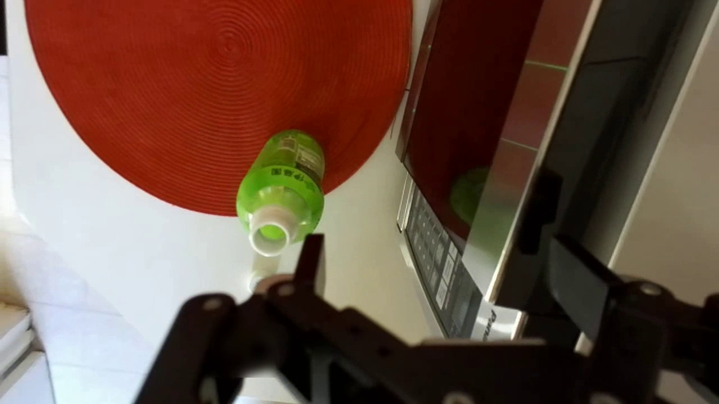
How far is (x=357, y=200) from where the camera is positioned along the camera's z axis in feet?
1.572

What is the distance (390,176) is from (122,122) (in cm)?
28.9

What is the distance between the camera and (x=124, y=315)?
51.3cm

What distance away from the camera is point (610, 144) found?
0.161 meters

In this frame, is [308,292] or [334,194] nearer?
[308,292]

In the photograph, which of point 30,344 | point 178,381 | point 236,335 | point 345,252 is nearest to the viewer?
point 178,381

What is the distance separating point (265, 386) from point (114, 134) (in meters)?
0.371

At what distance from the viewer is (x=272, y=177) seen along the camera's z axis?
0.294 m

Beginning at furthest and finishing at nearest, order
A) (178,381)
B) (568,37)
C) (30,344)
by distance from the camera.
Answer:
(30,344)
(568,37)
(178,381)

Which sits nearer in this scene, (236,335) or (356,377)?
(356,377)

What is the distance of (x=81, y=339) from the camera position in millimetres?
1374

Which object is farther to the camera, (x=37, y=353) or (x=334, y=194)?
(x=37, y=353)

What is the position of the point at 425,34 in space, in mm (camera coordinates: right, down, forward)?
(63, -166, 406)

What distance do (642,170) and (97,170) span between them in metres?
0.486

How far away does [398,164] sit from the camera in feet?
1.541

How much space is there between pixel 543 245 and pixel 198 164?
1.247 ft

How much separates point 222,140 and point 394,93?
0.191 metres

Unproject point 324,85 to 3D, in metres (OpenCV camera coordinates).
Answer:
(-0.038, -0.123, 0.430)

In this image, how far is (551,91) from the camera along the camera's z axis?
15.8 centimetres

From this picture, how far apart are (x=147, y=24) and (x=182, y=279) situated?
0.284 metres

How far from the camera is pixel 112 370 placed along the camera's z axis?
4.682 ft

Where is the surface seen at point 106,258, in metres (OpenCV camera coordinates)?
(-0.297, 0.065, 0.482)

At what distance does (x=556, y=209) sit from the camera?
0.549 feet
